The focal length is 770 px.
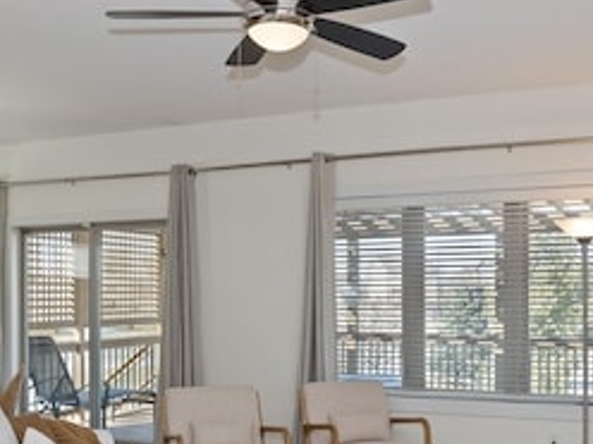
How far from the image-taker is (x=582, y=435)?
16.0ft

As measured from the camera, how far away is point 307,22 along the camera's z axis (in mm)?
2924

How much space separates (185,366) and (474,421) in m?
2.33

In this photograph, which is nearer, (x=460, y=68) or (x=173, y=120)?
(x=460, y=68)

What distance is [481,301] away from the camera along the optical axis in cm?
548

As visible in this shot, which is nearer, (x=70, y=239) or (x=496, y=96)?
(x=496, y=96)

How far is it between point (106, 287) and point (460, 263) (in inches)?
126

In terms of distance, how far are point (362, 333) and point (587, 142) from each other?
2.16 m

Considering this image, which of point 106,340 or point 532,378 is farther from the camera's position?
point 106,340

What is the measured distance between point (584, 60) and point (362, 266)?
219cm

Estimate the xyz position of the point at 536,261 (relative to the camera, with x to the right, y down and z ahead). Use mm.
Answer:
(1690, 280, 5297)

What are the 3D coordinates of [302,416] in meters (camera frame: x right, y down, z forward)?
(0.05, 1.34, 5.22)

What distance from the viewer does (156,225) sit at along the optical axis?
6.80 m

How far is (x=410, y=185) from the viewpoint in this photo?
573cm

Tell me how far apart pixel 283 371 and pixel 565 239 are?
7.80 ft

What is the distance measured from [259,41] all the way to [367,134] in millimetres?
3033

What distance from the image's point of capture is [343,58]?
15.7 feet

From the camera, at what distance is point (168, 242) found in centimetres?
642

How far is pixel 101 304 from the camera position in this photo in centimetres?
696

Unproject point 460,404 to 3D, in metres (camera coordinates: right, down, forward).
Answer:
(1.20, 1.33, 5.45)

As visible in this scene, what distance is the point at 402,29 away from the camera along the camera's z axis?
4.26 metres
